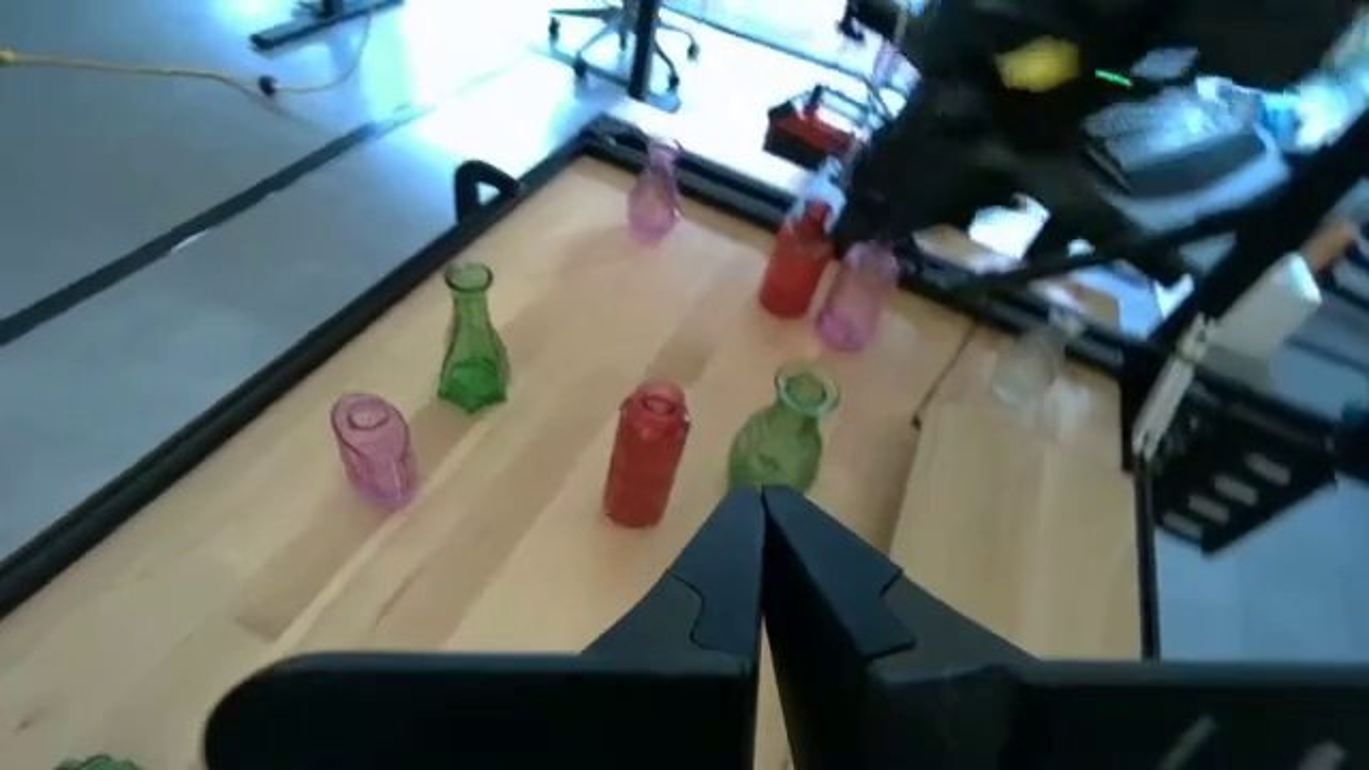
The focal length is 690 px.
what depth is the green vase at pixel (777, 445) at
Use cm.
53.5
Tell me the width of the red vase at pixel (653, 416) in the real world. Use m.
0.047
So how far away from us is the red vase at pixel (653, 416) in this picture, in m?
0.474
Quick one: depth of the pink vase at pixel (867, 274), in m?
0.695
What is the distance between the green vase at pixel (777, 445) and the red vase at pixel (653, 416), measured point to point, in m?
0.113
